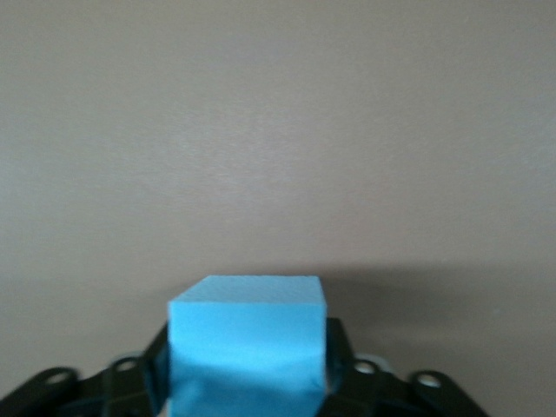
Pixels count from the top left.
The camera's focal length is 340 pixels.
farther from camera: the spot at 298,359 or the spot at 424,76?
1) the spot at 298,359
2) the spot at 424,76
2
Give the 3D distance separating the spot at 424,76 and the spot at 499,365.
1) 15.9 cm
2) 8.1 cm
1
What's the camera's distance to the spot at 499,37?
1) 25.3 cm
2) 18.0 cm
2
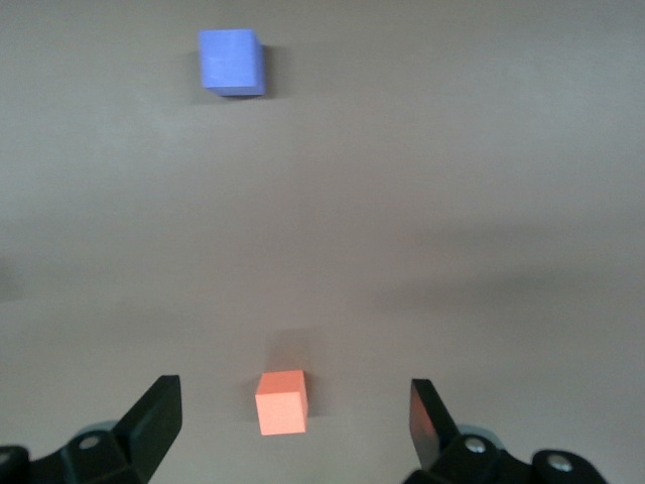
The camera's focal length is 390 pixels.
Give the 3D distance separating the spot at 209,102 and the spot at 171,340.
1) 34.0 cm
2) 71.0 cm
1
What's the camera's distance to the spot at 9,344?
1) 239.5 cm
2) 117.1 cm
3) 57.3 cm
3
